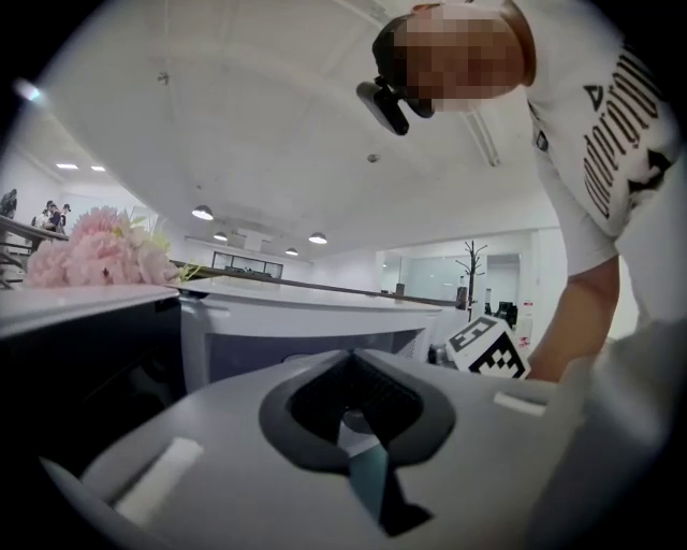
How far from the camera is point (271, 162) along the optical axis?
3049 millimetres

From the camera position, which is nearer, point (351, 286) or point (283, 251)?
point (351, 286)

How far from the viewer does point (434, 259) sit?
4548mm

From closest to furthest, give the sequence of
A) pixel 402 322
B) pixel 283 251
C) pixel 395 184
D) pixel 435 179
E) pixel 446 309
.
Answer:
pixel 402 322 → pixel 446 309 → pixel 435 179 → pixel 395 184 → pixel 283 251

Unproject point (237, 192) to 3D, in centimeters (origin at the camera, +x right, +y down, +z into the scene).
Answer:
(-327.3, -245.0, 404.2)

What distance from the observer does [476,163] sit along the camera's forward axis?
2.206 m

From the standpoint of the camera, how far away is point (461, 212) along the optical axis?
251.8cm

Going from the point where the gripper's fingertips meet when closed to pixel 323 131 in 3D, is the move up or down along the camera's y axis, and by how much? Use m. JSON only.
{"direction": "up", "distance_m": 2.547}

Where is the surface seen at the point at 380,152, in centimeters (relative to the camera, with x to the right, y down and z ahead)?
(64.0, -230.3, 259.7)

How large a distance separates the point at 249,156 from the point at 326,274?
14.339 feet

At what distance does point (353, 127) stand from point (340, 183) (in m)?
1.594

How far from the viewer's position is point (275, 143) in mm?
2531

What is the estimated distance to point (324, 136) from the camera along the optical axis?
240.2 cm

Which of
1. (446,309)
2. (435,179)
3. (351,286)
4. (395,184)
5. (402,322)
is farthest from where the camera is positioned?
(351,286)

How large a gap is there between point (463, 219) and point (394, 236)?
1.584m

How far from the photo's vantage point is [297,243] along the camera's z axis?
6.279m

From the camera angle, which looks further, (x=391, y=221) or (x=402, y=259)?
(x=402, y=259)

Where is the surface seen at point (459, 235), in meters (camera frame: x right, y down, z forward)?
(2.043, -0.691, 2.534)

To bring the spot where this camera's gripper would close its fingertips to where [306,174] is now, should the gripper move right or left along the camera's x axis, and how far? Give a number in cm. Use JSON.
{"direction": "left", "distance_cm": 96.9}

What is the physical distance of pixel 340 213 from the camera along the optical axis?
5.014 m

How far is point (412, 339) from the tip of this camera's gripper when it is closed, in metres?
0.208

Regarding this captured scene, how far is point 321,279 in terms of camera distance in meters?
6.102

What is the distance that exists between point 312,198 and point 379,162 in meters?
2.255

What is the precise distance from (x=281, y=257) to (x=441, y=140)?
607.1cm

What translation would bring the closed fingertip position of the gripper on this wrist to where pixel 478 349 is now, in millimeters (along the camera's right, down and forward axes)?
(125, 23, 19)

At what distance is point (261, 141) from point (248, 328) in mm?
3867

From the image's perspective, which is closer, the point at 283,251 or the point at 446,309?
the point at 446,309
